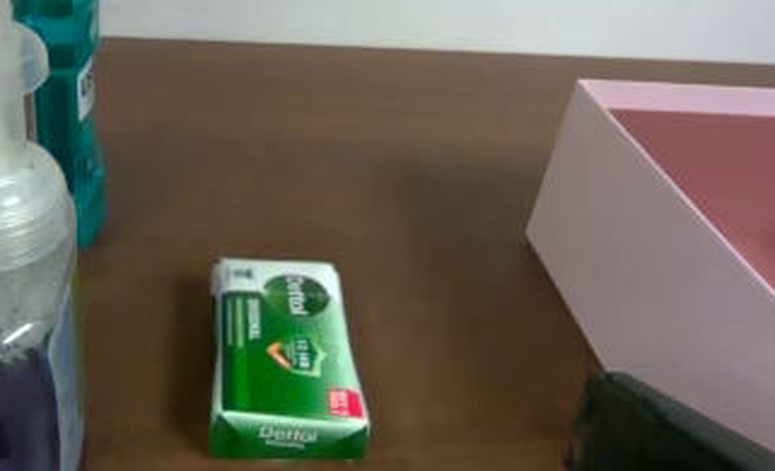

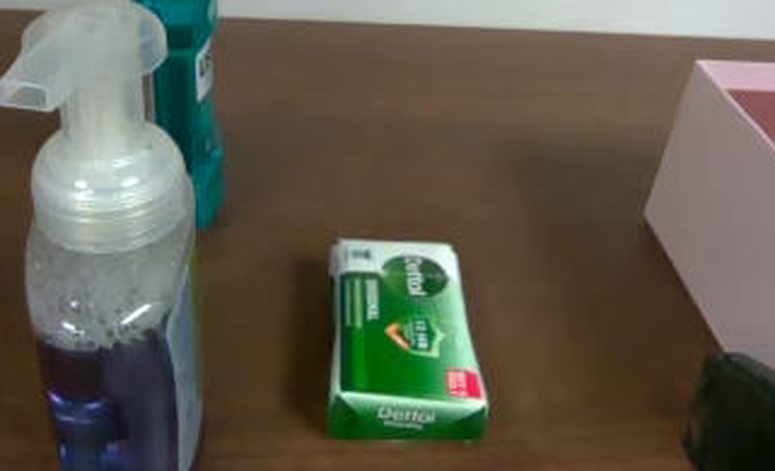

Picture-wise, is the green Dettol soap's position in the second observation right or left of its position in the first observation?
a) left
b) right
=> b)
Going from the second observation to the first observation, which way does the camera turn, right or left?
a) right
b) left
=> a)
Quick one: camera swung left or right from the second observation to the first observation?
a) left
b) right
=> b)
